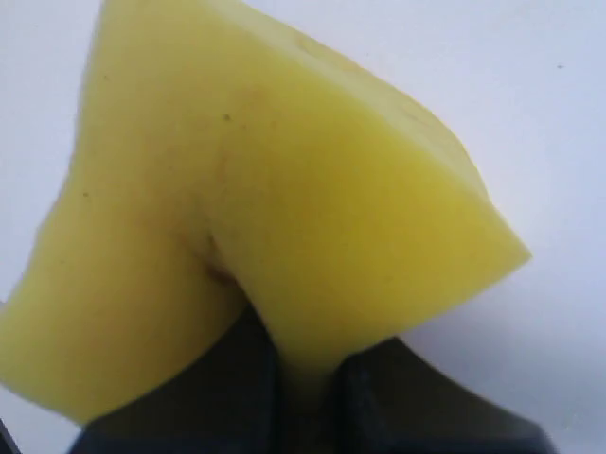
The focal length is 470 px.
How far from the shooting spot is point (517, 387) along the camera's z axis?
0.131 metres

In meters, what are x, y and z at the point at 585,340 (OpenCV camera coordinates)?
(0.073, 0.034, 0.122)

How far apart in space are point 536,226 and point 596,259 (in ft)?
0.051

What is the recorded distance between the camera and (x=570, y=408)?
124mm

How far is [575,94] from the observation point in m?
0.115

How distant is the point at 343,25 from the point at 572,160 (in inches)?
2.95

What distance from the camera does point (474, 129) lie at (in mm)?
127

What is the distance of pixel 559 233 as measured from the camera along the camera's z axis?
120mm

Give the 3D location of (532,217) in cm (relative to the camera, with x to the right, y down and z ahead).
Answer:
(6.0, 0.2, 12.2)

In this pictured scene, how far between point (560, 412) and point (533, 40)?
98 millimetres

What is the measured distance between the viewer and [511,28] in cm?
12.1

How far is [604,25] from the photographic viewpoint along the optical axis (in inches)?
4.37

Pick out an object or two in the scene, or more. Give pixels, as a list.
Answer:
- yellow sponge (284, 189)

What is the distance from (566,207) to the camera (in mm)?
118

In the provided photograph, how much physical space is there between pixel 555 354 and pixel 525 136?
58 millimetres
